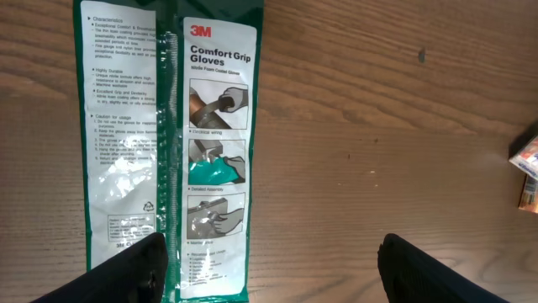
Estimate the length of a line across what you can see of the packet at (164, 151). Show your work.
True span ≈ 13.3 cm
Endpoints: (82, 151), (252, 151)
Apparent span = 252 - 82 = 170 px
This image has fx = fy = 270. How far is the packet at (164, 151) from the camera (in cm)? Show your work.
Depth = focal length × true span / apparent span = 270 × 13.3 / 170 = 21.1 cm
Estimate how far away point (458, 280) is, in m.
0.063
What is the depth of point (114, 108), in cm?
20.4
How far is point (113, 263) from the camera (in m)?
0.071
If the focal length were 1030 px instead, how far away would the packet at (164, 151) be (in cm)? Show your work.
Depth = focal length × true span / apparent span = 1030 × 13.3 / 170 = 80.6 cm
